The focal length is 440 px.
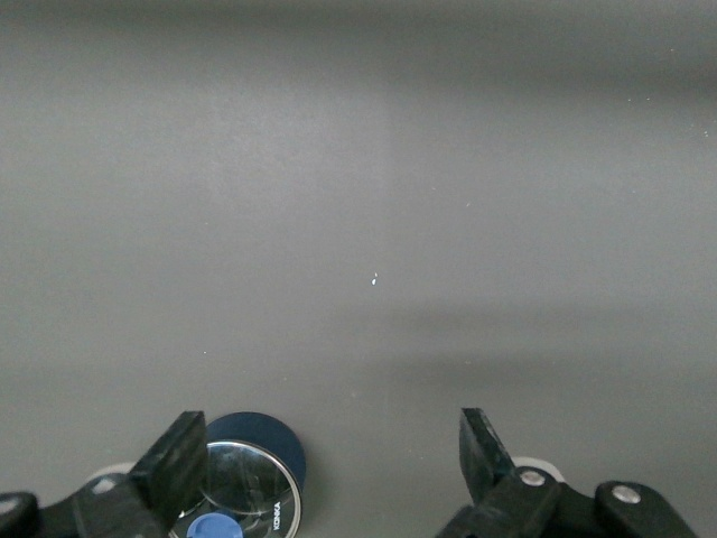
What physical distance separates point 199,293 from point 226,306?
38 millimetres

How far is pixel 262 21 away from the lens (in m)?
0.506

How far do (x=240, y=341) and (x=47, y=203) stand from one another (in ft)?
0.961

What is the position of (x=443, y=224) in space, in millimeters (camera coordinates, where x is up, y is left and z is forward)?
(61, -101, 543)

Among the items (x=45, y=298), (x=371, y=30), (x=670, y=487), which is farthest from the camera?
(x=670, y=487)

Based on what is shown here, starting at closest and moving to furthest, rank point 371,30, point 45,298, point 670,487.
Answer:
point 371,30
point 45,298
point 670,487

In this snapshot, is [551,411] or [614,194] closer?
[614,194]

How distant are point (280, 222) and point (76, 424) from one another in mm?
390

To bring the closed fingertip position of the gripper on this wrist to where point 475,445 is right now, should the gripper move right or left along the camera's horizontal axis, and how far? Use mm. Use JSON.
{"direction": "right", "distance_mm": 44}

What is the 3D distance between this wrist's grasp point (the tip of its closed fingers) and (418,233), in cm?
40.5

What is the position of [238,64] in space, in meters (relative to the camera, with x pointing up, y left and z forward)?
(0.249, 0.147, 0.512)

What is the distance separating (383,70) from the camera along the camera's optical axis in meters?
0.514

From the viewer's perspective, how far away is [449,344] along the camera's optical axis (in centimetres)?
56.7

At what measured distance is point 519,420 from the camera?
0.584 m

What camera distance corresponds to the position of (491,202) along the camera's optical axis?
539 millimetres

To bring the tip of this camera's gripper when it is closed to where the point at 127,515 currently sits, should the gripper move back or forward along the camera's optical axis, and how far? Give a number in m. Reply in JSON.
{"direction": "back", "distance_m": 0.075}

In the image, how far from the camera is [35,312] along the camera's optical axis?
1.822 feet

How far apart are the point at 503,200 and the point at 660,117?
0.211 metres

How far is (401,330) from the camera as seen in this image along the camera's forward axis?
0.564 m

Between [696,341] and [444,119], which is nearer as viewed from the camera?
[444,119]

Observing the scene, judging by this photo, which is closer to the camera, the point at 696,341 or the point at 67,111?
the point at 67,111

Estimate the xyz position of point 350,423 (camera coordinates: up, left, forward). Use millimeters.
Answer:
(-201, 16, 583)

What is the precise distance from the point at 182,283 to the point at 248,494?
10.71 inches

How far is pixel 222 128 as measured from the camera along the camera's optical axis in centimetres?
52.3

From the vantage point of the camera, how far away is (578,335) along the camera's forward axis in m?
0.565

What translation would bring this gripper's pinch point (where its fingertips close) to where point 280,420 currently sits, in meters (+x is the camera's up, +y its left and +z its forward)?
(-0.135, 0.099, 0.418)

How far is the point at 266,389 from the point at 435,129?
39.6 centimetres
